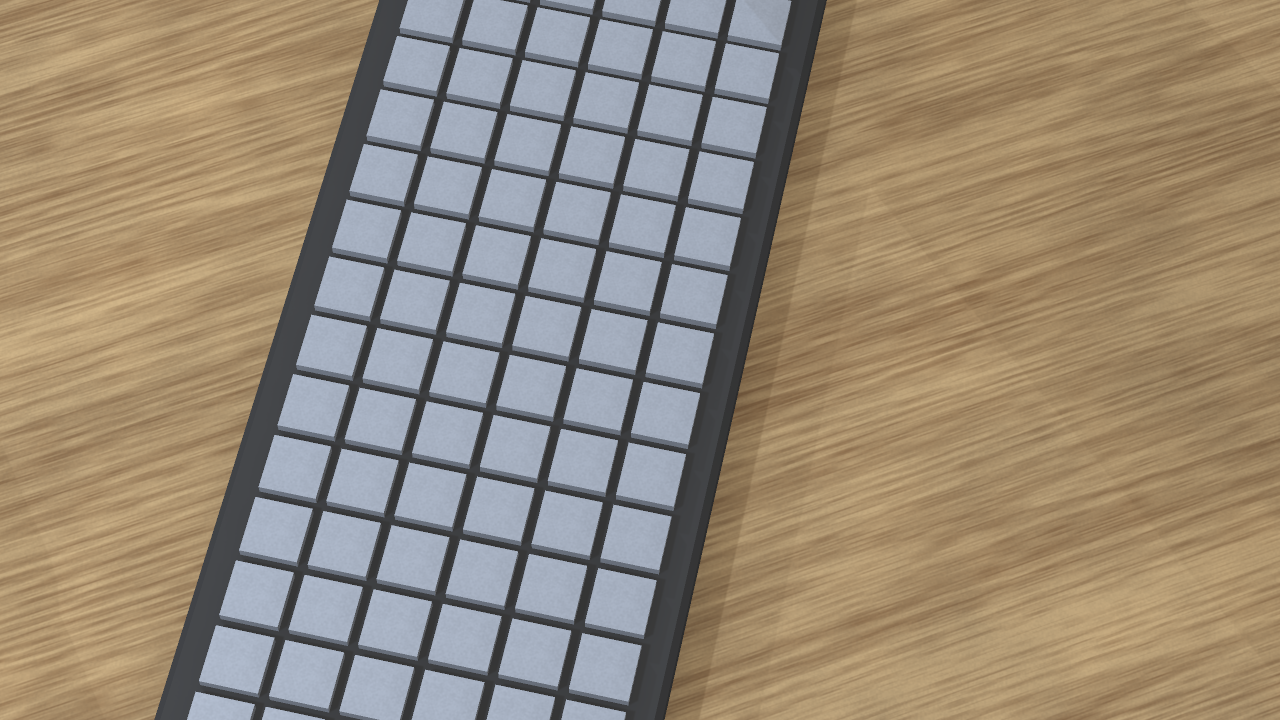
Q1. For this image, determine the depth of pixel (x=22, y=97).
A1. That's 829 millimeters.

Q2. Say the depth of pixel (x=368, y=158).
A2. Roughly 801 millimeters from the viewpoint.

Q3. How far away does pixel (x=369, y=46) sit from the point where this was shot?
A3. 822 millimeters, roughly.

